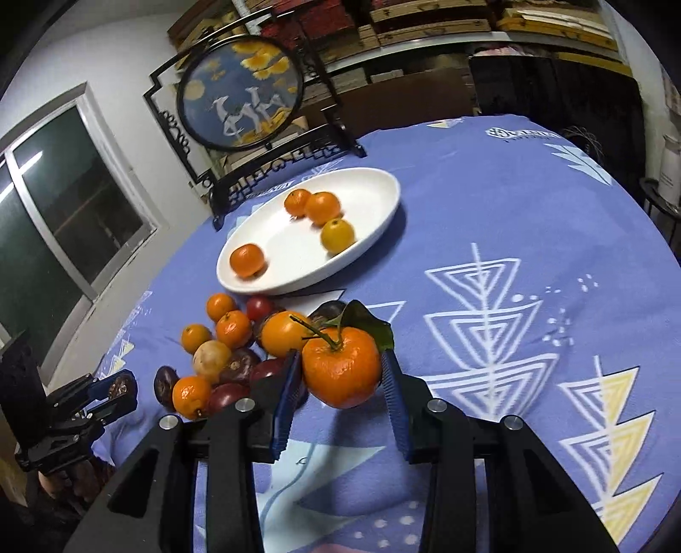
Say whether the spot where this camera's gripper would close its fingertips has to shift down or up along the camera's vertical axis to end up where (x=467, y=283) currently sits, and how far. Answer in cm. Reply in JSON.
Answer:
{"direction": "up", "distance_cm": 4.2}

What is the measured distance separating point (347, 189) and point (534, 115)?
1099 millimetres

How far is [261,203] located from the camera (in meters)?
0.547

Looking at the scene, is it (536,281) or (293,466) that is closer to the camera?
(293,466)

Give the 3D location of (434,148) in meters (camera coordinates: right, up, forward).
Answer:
(0.177, 0.273, 0.430)

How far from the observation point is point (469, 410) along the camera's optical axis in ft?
0.418

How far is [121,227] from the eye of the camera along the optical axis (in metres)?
1.044

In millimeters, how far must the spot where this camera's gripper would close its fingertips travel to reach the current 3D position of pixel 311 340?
20

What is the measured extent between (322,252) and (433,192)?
168 mm

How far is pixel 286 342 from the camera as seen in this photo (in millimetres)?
176

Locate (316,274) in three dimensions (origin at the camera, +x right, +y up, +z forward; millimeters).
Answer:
(-24, 13, 231)

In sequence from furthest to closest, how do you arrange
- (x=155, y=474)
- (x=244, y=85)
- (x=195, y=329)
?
1. (x=244, y=85)
2. (x=195, y=329)
3. (x=155, y=474)

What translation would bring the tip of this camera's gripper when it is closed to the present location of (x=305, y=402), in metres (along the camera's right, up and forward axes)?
(-0.029, -0.046, 0.049)

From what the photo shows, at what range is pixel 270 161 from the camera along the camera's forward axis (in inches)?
22.40

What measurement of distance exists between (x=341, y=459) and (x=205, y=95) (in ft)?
2.299

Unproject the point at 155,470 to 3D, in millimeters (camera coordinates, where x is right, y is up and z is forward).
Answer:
(-51, -49, 44)

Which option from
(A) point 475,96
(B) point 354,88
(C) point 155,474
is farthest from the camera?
(B) point 354,88

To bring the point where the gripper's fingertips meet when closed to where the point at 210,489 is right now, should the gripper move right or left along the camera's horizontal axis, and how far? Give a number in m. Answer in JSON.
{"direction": "left", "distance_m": 0.033}

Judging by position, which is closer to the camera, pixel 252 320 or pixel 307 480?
pixel 307 480

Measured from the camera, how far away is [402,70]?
2.987ft

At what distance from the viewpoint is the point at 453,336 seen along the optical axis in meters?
0.171

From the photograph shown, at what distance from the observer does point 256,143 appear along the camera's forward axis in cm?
52.7

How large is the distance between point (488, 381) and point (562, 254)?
141 millimetres

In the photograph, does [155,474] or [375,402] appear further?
[375,402]

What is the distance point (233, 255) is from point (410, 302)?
0.217m

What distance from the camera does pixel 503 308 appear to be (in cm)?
16.8

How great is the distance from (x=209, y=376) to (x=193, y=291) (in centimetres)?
22.6
